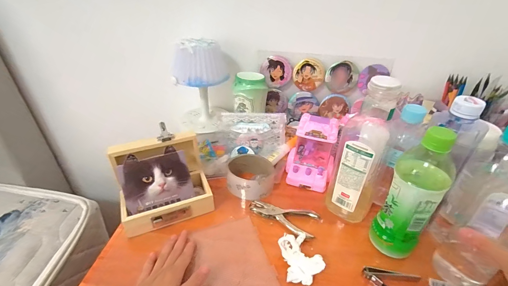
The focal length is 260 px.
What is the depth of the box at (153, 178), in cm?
44.7
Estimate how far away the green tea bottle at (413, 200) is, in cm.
36.5
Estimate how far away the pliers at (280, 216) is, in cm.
46.2
